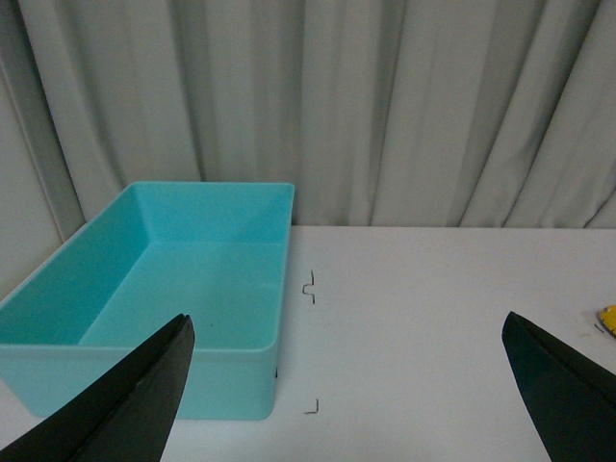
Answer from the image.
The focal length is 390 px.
- What's the distance between the teal bin near [212, 185] and the point at [541, 274], in centimeters? Return JSON.
- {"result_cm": 50.2}
- Can you see whether the point at [360, 79] or the point at [347, 402] is farther from the camera? Return JSON.
- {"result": "point at [360, 79]"}
- Which lies at the greater depth: the point at [480, 143] or the point at [174, 370]? Return JSON.
- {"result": "point at [480, 143]"}
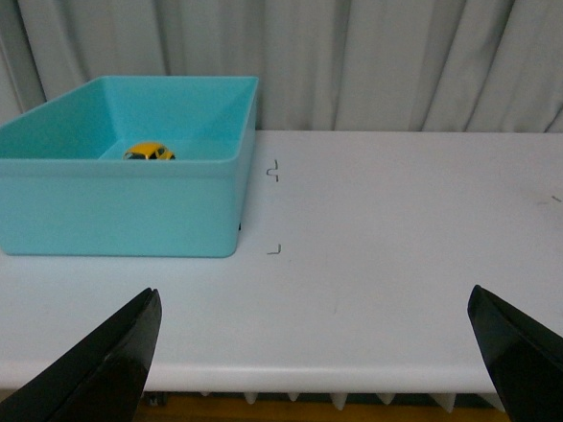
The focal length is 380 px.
- What's the distance between the pale pleated curtain near [351, 42] and the open turquoise plastic bin near [112, 206], in centimeters? Return JSON.
- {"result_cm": 41.7}
- Can you see whether the white desk near [399, 224] or the point at [99, 97] is farther from the camera? Return JSON.
- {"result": "point at [99, 97]"}
- Which lies at the greater depth: the pale pleated curtain near [351, 42] or the open turquoise plastic bin near [112, 206]? Return JSON.
- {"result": "pale pleated curtain"}
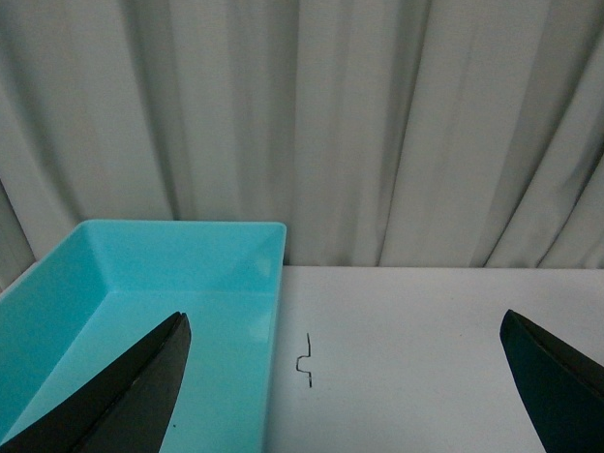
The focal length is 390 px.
- What's the distance between the point at [191, 411] and the turquoise bin near [121, 325], in centimeters? Return JSON.
- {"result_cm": 15.4}
- Can you see whether the turquoise bin near [121, 325] or the point at [363, 278] is farther from the camera? Return JSON.
- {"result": "point at [363, 278]"}
- Which lies at the greater depth: the point at [109, 140] or the point at [410, 274]? Return JSON.
- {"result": "point at [410, 274]"}
